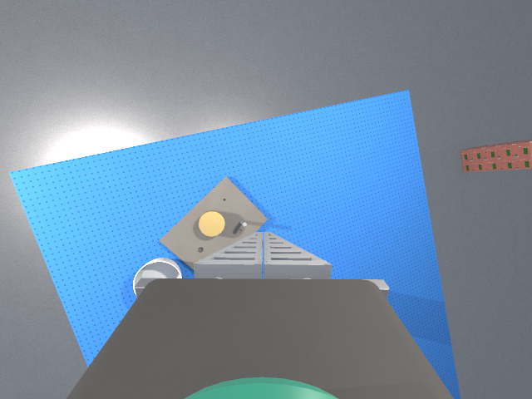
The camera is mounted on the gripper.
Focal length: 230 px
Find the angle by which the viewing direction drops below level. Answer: around 74°
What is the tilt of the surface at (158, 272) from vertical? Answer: around 90°
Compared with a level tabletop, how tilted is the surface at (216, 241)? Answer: around 0°
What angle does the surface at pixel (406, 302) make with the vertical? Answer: around 90°
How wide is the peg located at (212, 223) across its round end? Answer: around 5.1 cm
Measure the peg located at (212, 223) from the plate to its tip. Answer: around 2.1 cm
